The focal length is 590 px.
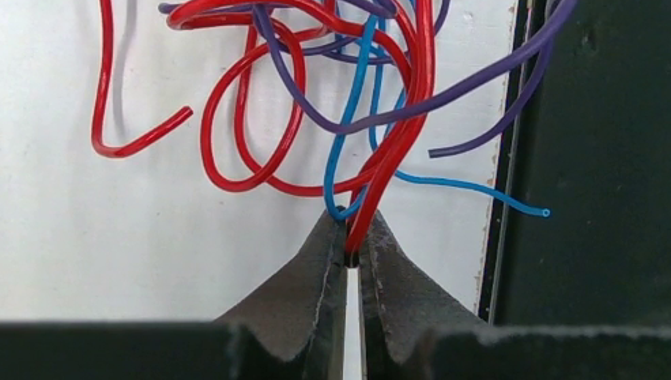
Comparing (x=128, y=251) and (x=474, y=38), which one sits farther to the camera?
(x=128, y=251)

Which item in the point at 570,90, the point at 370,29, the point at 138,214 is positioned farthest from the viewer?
the point at 138,214

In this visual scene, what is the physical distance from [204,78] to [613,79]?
4.66 inches

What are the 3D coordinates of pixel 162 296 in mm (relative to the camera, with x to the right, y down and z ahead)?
(-56, 34, 197)

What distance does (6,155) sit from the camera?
186mm

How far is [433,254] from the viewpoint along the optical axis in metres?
0.185

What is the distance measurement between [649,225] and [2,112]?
0.656 feet

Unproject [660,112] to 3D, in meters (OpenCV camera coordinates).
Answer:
(0.095, -0.022, 0.165)

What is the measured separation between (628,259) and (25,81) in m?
0.191

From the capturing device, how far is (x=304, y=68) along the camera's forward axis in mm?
162

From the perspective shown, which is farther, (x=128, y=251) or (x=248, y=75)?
(x=128, y=251)

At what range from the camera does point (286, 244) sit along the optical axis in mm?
188

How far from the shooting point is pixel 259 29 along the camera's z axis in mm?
153

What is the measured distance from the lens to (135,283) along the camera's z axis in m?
0.196

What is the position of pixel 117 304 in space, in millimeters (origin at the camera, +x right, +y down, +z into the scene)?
(-71, 37, 199)

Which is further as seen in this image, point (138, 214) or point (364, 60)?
point (138, 214)

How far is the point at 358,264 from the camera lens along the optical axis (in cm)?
10.8

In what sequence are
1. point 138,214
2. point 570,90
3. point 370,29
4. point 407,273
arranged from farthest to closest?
point 138,214
point 570,90
point 370,29
point 407,273

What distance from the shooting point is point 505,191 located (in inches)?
6.98

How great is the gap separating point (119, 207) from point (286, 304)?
11.8cm

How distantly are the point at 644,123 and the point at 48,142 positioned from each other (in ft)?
0.586

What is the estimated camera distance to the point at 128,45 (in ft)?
0.564
